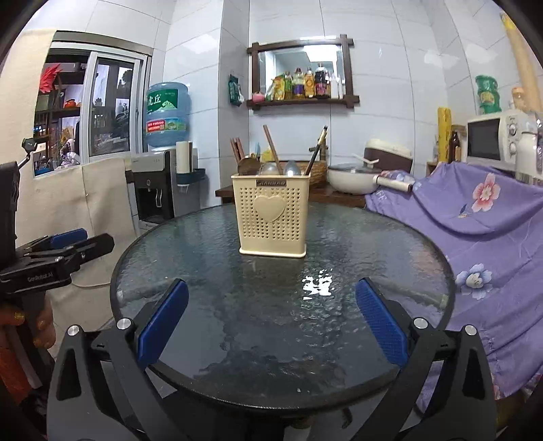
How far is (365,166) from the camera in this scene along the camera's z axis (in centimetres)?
97.1

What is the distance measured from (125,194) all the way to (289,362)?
1.282 meters

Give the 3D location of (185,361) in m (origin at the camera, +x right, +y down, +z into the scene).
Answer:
(-0.092, 0.154, 0.173)

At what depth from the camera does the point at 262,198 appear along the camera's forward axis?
1.219 feet

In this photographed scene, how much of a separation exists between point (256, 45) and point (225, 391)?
5.931ft

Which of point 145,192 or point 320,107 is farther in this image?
point 320,107

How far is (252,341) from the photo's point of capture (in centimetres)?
21.0

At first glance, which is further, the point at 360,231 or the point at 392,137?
the point at 392,137

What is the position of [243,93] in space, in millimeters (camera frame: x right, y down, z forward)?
(-199, -891, 1284)

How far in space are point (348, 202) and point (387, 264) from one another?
0.606 metres

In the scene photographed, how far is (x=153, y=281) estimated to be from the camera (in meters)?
0.314

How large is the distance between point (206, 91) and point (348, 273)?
123.1cm

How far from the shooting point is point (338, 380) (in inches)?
5.96

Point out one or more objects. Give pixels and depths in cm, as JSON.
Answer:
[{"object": "white lidded pan", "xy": [351, 176], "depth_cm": 89.9}]

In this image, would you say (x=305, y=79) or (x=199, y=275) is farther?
(x=305, y=79)

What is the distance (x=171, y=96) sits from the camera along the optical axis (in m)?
0.914

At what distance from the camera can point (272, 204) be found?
37.3 cm

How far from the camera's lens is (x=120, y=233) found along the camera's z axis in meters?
1.021
